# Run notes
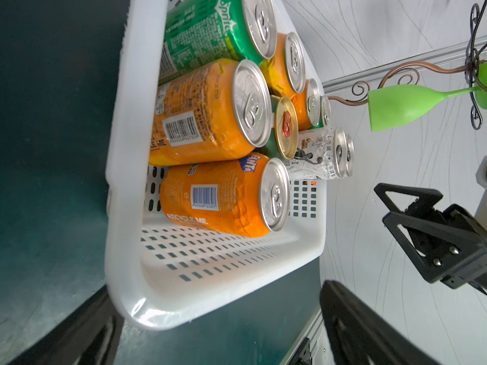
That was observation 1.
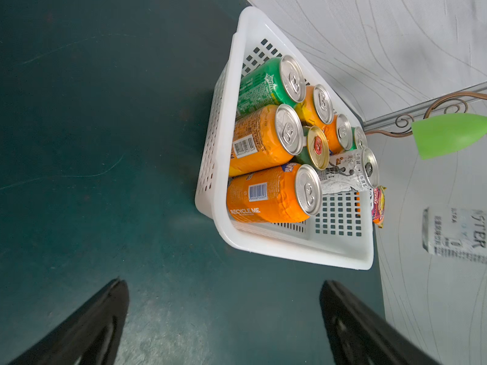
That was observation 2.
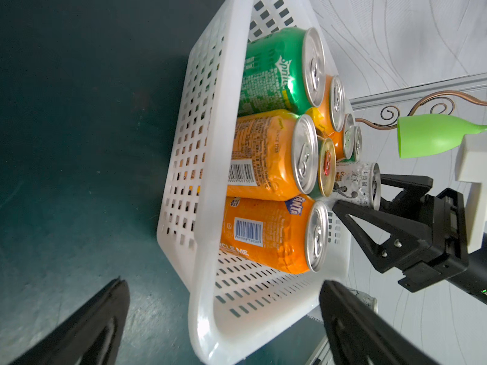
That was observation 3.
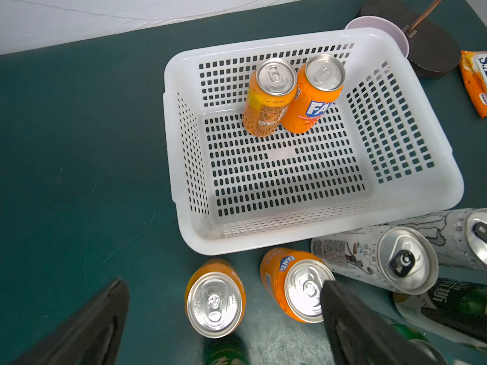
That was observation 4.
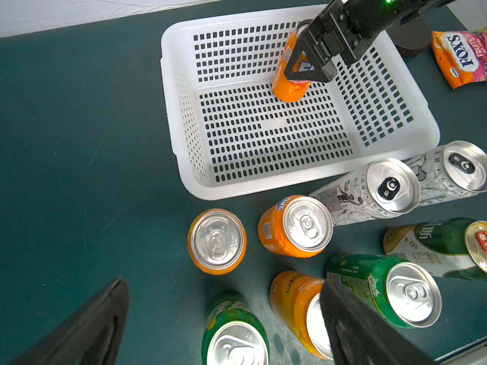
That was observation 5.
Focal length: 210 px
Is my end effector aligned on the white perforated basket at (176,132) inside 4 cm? no
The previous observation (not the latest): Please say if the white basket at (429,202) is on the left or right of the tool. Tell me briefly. For the white basket at (429,202), it's right.
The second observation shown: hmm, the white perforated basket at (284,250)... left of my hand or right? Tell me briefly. Right, as far as I can tell.
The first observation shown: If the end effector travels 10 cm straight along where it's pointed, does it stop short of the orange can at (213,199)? no
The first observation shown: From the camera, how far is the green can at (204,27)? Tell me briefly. Approximately 14.1 cm.
